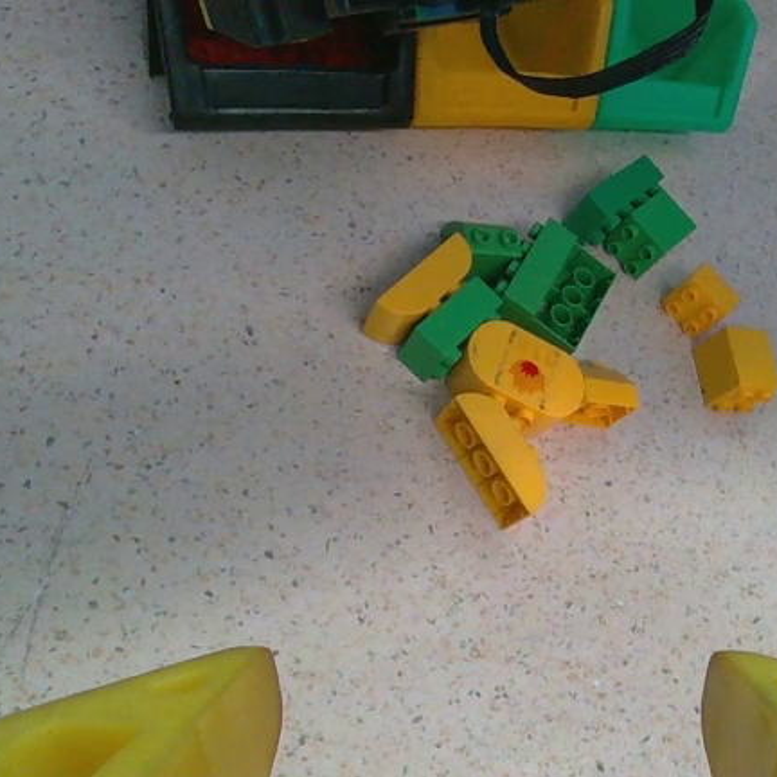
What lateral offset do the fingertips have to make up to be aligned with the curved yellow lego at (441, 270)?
2.5 cm to the left

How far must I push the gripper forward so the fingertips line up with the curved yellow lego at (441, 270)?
27.1 cm

